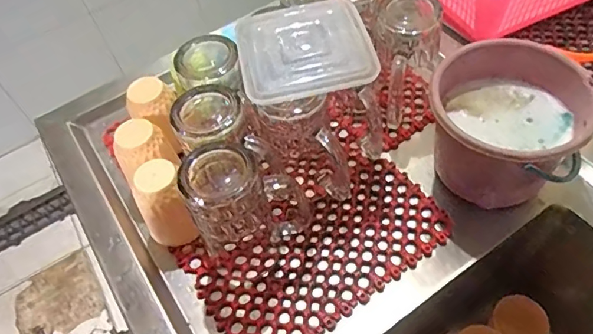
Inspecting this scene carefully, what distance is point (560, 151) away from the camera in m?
0.455

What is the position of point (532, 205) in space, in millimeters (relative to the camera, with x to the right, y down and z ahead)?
(289, 47, 570)

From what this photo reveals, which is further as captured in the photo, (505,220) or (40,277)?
(40,277)

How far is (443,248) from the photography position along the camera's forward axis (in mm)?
556

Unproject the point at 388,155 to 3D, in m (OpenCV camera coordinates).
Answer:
(0.126, -0.016, 0.642)

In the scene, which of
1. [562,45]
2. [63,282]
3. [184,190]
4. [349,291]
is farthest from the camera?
[63,282]

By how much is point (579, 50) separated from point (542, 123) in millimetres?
265

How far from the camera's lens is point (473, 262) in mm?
540

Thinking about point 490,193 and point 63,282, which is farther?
point 63,282

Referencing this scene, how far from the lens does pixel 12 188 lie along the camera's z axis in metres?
1.974

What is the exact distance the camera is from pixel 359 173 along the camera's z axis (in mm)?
630

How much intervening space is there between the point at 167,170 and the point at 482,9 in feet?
1.672

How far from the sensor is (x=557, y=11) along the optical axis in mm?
753

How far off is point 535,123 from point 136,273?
49.5 cm

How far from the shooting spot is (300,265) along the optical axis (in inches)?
22.17

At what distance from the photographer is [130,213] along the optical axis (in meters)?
0.637

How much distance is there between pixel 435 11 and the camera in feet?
1.828

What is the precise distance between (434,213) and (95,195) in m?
0.430

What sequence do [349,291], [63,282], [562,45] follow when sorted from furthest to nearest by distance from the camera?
[63,282] > [562,45] > [349,291]

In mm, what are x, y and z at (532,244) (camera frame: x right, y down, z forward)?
(328, 107, 649)

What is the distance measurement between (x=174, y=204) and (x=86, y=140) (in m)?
0.262

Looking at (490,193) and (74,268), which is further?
(74,268)

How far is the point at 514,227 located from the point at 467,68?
0.203m
